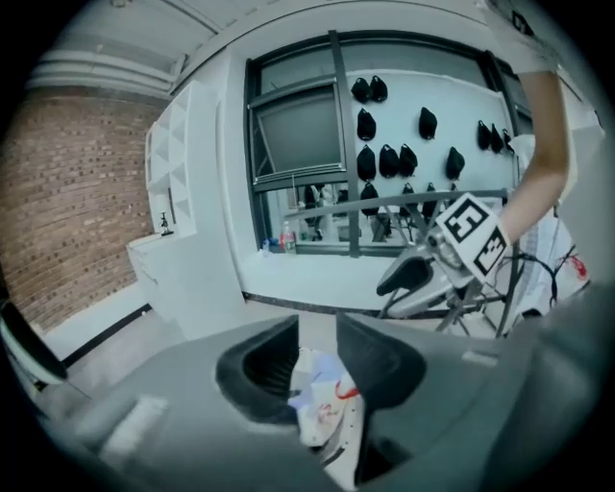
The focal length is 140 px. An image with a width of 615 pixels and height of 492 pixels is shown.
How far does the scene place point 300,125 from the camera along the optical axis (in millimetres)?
1126

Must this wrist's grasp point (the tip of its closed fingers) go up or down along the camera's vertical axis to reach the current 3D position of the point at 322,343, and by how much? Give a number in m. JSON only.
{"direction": "down", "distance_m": 0.618}

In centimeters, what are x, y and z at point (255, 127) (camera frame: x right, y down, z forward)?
(-57.1, -110.4, 113.0)

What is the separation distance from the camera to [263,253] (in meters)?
1.350

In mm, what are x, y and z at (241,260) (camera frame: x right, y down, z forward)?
(-641, 169, 1197)

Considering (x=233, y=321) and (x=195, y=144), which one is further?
(x=233, y=321)

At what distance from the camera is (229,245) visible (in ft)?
3.673

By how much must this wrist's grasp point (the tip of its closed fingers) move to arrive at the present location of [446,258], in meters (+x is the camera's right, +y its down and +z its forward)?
(0.172, -0.030, 0.048)

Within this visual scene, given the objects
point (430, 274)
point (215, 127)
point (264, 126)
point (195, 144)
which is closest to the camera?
point (430, 274)

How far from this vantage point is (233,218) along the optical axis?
109.2 centimetres

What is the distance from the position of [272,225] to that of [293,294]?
0.804 m

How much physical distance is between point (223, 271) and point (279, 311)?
0.565 metres

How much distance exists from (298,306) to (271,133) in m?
1.645

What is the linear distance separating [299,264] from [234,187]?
843 millimetres

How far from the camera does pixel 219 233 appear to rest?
0.984 meters

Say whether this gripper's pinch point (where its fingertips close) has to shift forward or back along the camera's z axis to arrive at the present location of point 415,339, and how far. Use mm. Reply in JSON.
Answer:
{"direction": "back", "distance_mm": 62}

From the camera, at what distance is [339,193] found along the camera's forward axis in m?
1.218

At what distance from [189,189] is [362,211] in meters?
1.242

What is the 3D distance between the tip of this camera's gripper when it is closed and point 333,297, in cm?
97.9

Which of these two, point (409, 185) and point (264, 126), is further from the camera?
point (264, 126)

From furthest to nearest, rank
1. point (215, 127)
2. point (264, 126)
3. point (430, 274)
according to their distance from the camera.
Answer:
1. point (264, 126)
2. point (215, 127)
3. point (430, 274)

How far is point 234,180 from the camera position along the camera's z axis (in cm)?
107.5

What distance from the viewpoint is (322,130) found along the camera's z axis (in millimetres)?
1097

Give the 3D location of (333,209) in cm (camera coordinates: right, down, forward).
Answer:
(4.6, -7.6, 34.1)

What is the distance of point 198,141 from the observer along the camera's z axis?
0.714 meters

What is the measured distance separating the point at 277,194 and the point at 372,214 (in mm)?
961

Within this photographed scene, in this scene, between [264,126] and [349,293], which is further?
[264,126]
